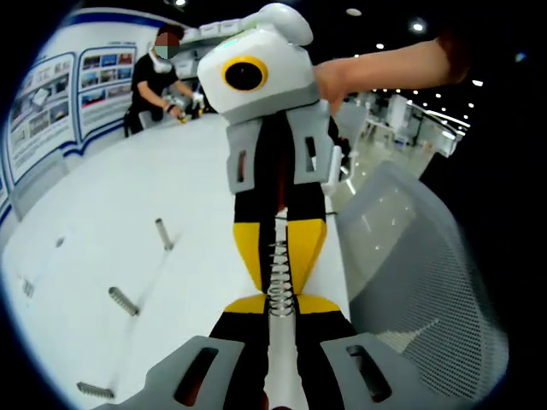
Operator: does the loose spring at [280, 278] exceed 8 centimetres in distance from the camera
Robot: Yes
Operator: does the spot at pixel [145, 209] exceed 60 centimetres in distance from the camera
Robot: No
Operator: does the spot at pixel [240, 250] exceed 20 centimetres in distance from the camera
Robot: No
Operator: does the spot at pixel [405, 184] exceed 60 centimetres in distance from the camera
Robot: No
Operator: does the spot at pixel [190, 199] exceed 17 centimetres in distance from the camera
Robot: Yes
